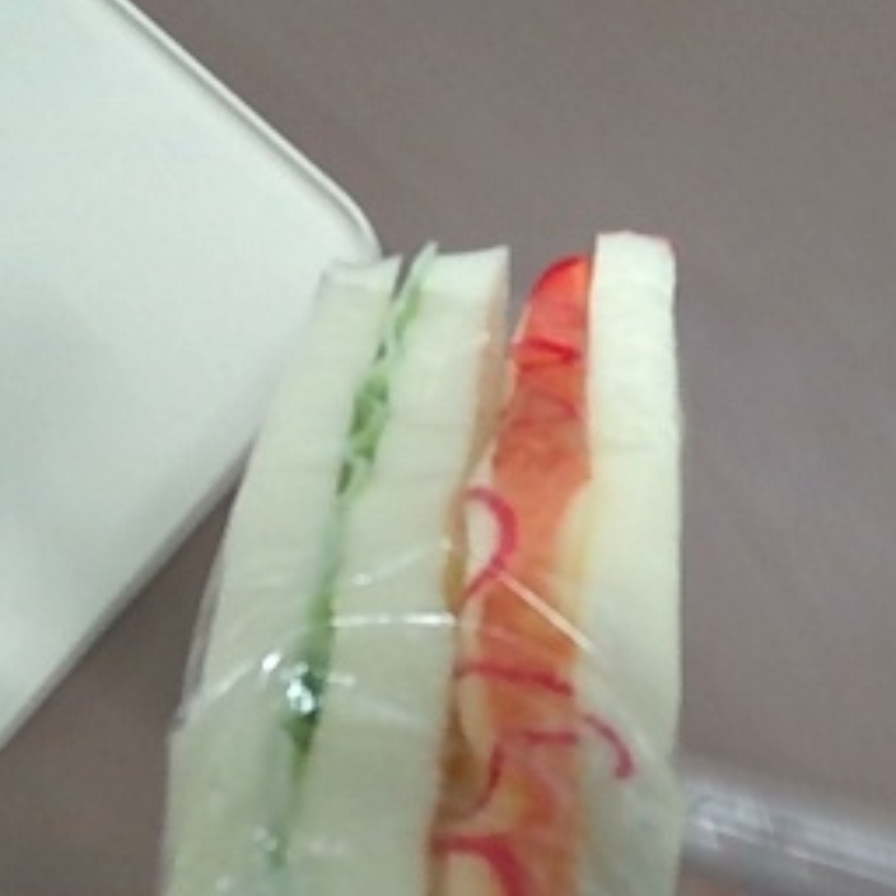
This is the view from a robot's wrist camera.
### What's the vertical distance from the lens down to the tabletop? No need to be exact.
approximately 49 cm

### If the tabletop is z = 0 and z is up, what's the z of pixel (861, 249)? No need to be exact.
approximately 0 cm

